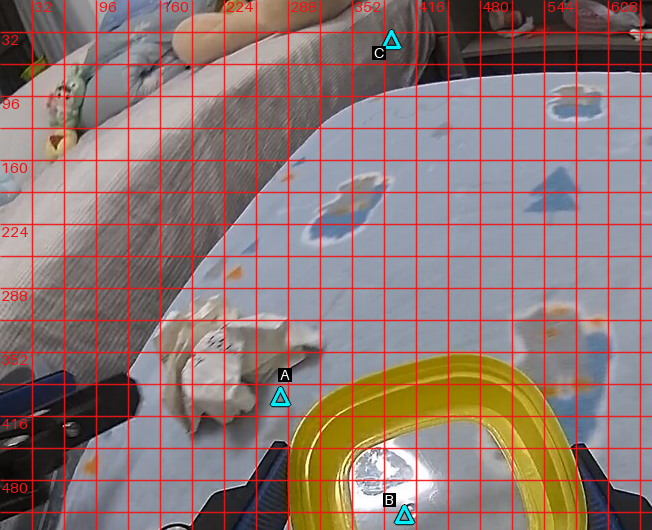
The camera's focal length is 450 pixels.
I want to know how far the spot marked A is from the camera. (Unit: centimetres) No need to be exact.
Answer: 22 cm
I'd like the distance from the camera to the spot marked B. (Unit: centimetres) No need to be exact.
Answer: 15 cm
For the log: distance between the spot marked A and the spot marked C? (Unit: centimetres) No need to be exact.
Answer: 117 cm
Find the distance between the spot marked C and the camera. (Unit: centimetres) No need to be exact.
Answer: 115 cm
